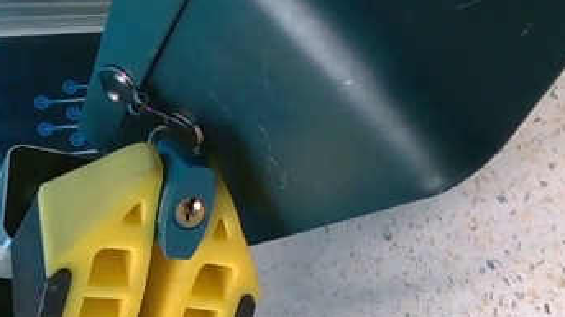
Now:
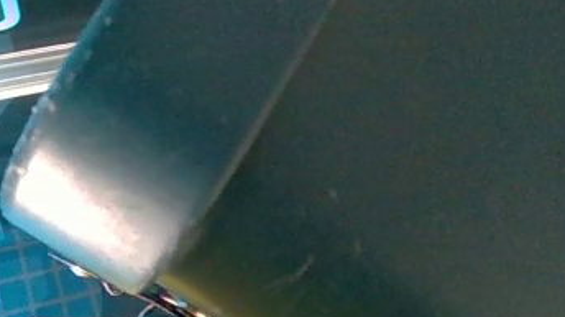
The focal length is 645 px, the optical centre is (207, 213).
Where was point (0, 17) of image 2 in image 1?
out of view
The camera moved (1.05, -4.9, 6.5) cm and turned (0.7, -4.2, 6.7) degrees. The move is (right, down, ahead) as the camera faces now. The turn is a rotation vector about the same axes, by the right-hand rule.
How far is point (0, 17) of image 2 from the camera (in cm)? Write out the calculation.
Same point in image 1: out of view, so can't triangulate
Estimated depth ≈ 71.3 cm
